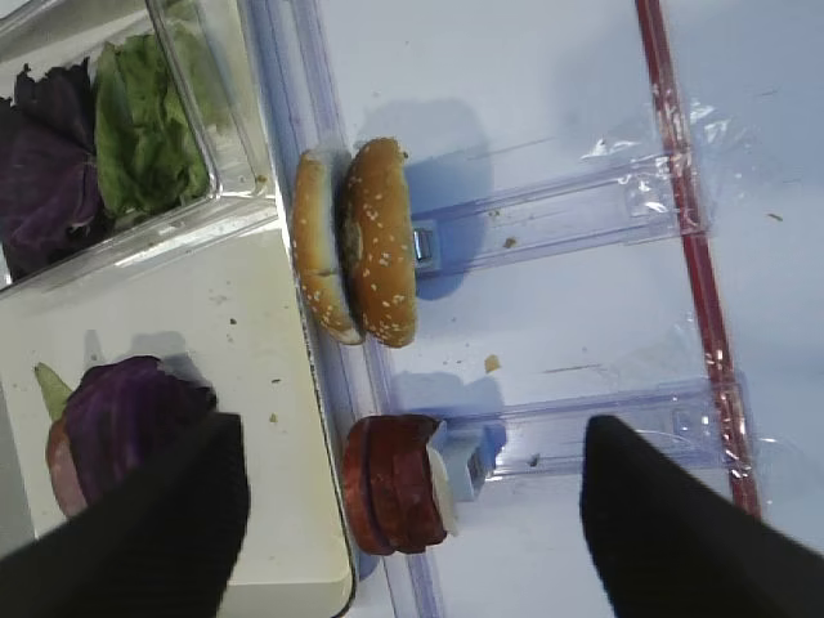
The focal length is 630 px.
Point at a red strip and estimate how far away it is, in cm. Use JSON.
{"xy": [674, 122], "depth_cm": 28.7}
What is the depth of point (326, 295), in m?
0.248
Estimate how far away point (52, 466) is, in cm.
35.3
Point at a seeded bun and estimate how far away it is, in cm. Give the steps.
Position in the image: (379, 256)
Edge pixels: (369, 141), (387, 344)
Apparent size = √((387 - 369)² + (344 - 141)²) = 204 px
Actual size ≈ 8.6 cm
Depth = focal length · actual size / apparent size = 630 · 8.6 / 204 = 26.6 cm
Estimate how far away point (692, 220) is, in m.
0.288
